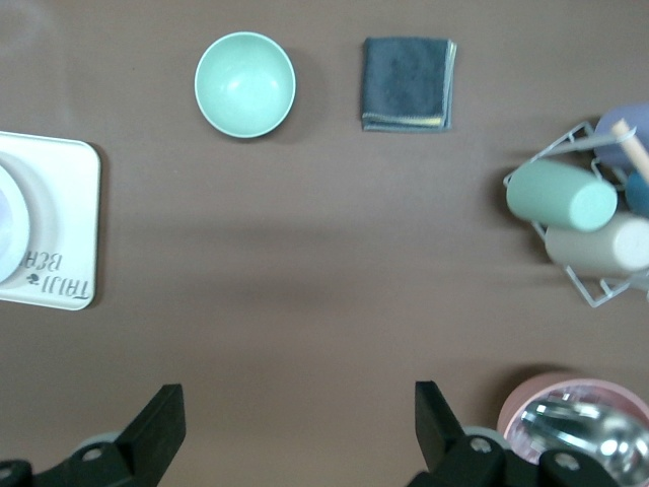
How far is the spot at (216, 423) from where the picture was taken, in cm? Approximately 63.8cm
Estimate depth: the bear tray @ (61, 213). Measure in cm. Approximately 60.9cm
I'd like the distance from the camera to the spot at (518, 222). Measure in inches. Approximately 22.1in
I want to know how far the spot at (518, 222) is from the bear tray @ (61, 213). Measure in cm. Approximately 69.4cm
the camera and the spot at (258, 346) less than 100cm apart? Yes
